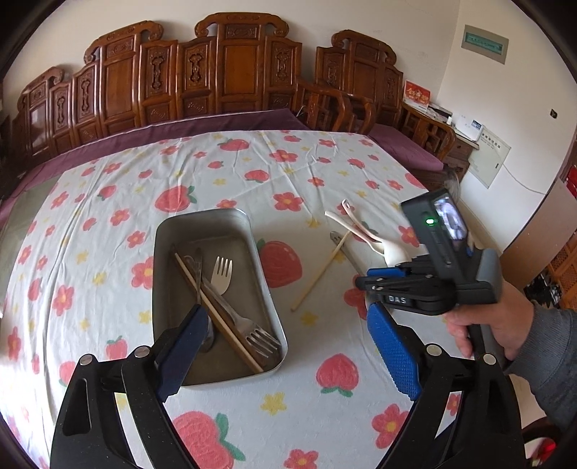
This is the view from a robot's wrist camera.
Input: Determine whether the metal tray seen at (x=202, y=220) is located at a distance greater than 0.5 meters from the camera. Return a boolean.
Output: False
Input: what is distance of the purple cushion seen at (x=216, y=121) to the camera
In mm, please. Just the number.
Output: 930
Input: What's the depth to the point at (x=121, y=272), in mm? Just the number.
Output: 255
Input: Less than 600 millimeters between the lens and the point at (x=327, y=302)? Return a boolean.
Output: True
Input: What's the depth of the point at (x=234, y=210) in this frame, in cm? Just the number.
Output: 28.6
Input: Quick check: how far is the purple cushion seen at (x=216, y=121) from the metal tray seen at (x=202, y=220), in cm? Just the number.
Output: 89.7
